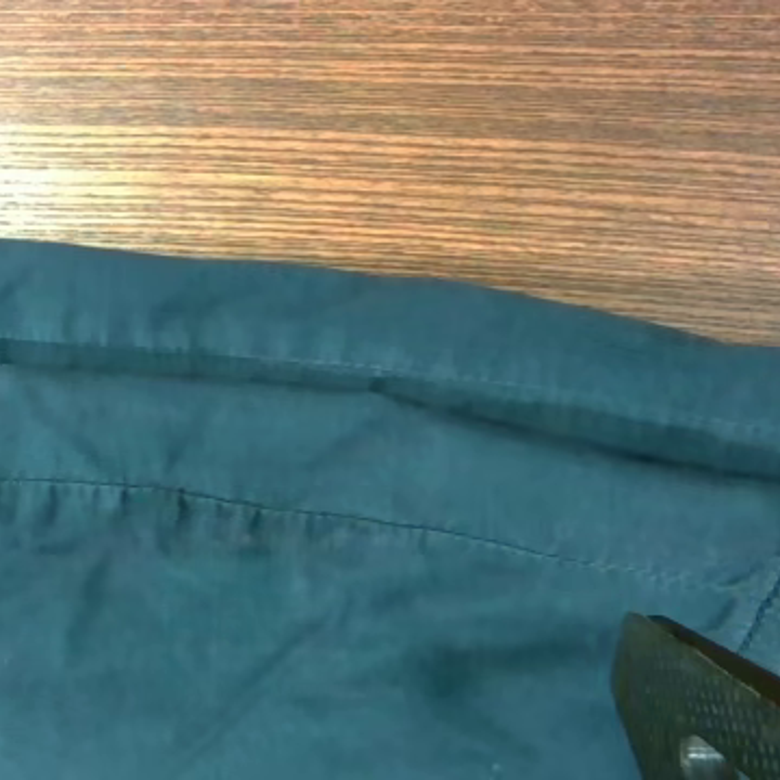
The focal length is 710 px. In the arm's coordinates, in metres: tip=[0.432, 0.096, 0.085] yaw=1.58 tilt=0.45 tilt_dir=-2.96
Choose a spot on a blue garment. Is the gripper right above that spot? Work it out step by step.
Blue garment: at (278, 505)
Going straight down, the gripper lands at: (320, 527)
Offset right in the image ≈ -0.011 m
Offset up in the image ≈ 0.005 m
Image right, in the arm's axes = (cos(yaw), sin(yaw)) = (cos(1.58), sin(1.58)) = (-0.009, 1.000)
Image up, in the arm's axes = (-sin(yaw), cos(yaw)) = (-1.000, -0.009)
Move = offset right * image right + offset up * image up = -0.011 * (-0.009, 1.000) + 0.005 * (-1.000, -0.009) = (-0.005, -0.011) m
Goal = tip + move = (0.432, 0.096) + (-0.005, -0.011) = (0.427, 0.085) m
Distance to move = sqrt((-0.005)^2 + (-0.011)^2) = 0.012 m
Lined up (within 0.02 m)? 0.012 < 0.02, so yes
